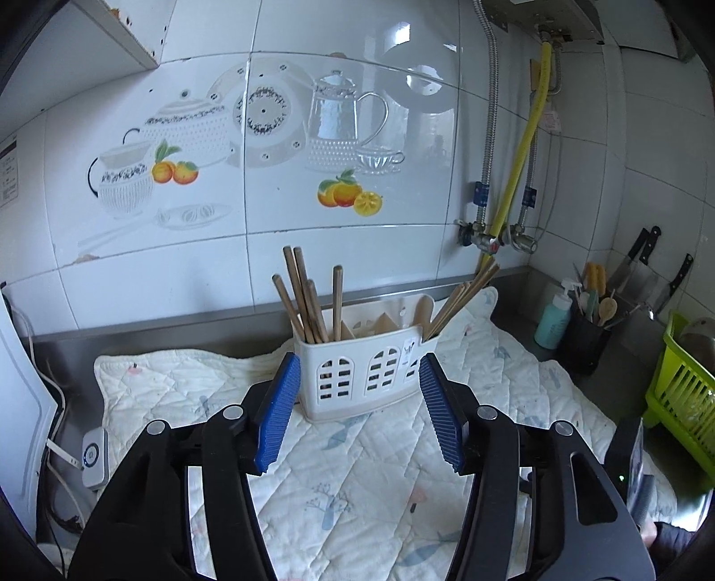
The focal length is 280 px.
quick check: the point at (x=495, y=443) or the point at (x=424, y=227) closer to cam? The point at (x=495, y=443).
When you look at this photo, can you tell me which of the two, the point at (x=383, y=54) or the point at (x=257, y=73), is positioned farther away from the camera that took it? The point at (x=383, y=54).
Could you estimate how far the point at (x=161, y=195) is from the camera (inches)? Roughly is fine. Roughly 11 inches.
